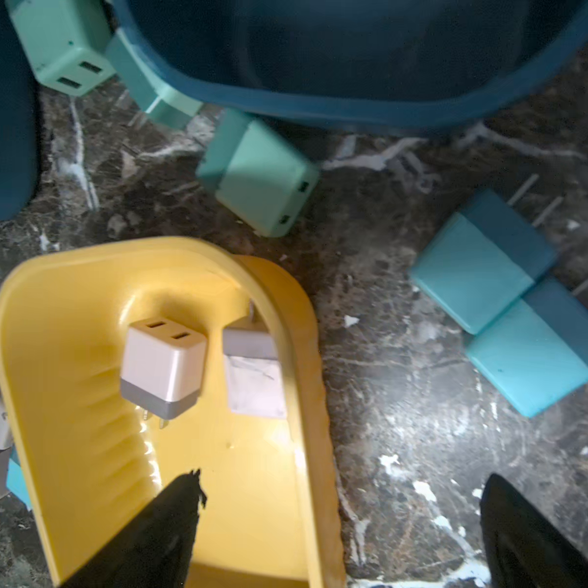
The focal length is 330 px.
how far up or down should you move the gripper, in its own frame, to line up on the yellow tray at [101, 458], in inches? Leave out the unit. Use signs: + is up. -3
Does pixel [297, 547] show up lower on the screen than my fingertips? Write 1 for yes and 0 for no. 1
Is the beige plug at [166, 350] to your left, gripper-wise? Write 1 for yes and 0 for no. 1
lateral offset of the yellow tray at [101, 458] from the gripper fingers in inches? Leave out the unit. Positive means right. -6
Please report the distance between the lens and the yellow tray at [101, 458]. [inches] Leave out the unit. 8
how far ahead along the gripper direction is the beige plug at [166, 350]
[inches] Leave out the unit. 4
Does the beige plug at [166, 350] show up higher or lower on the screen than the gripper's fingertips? higher
